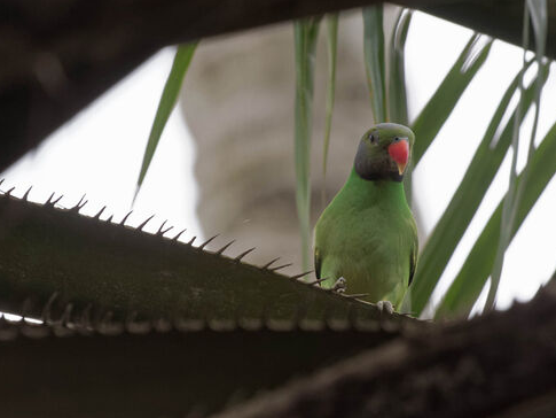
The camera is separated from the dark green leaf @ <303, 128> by one hundred thirty-seven centimetres.
